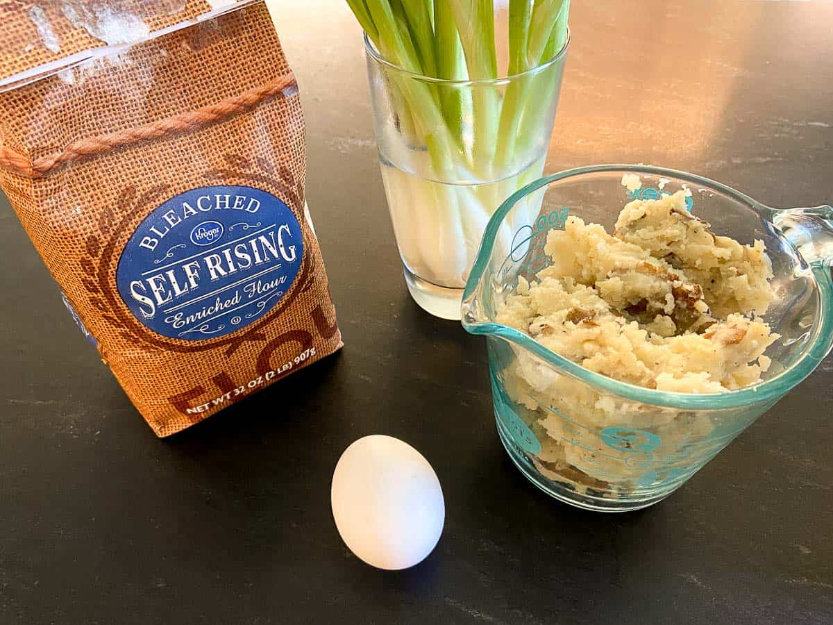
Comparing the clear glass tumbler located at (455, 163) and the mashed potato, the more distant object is the clear glass tumbler.
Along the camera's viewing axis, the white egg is 37.8 cm out.
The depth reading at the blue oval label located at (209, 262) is 40.8 cm.
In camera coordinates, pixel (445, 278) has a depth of 48.7 cm.
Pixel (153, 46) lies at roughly 37.2 cm from the camera.
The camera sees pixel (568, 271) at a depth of 41.4 cm.
